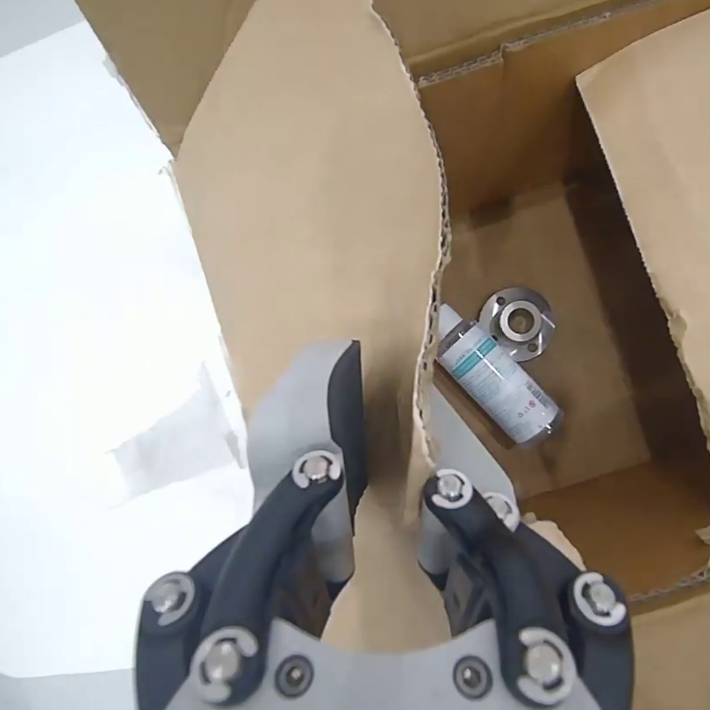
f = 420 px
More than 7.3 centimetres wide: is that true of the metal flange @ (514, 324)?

nope

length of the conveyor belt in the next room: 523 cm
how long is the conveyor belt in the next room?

523 cm

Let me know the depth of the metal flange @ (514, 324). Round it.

30 centimetres

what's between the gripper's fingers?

a cardboard box flap

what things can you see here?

a gripper, an open cardboard box, a bottle, a round metal flange and a white surface

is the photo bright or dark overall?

bright, with the left side washed out

